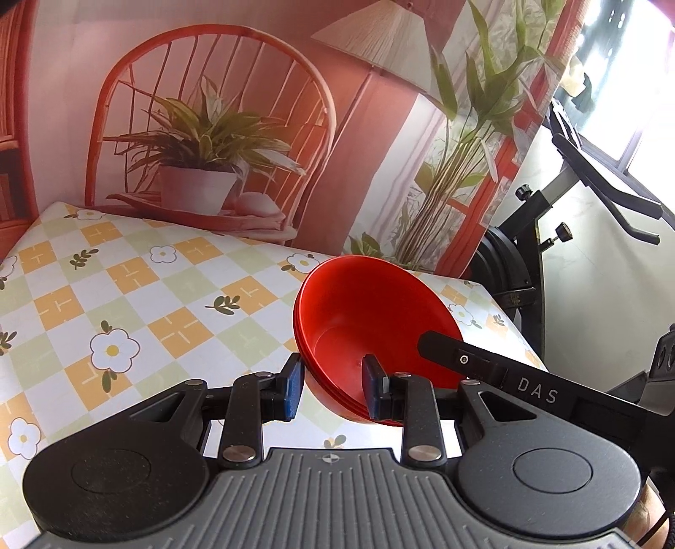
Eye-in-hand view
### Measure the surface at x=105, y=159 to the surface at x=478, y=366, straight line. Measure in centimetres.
56.8 centimetres.

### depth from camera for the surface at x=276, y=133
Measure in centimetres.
47.9 centimetres.

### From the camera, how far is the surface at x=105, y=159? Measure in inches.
15.4 inches.

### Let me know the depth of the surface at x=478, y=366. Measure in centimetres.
15.5 centimetres.

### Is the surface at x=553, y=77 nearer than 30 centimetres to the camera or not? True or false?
False.

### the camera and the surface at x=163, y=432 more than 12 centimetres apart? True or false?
False.

